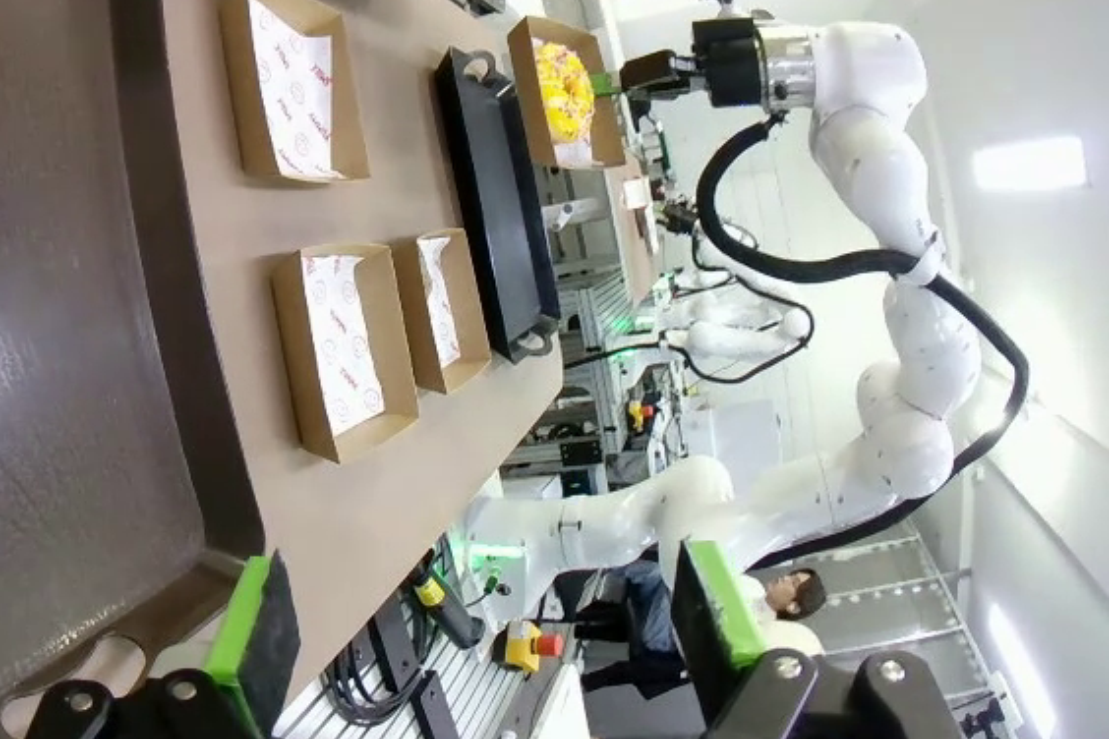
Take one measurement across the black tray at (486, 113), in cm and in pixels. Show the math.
Physical size ≈ 40.8 cm
Edge pixels: (469, 54), (531, 354)
Apparent size = √((531 - 469)² + (354 - 54)²) = 306 px
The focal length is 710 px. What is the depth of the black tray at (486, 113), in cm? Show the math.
Depth = focal length · physical size / apparent size = 710 · 40.8 / 306 = 94.7 cm
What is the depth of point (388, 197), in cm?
63.3
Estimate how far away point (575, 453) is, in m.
2.64
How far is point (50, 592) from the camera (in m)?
0.26
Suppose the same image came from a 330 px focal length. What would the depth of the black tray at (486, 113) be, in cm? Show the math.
Depth = focal length · physical size / apparent size = 330 · 40.8 / 306 = 44.0 cm
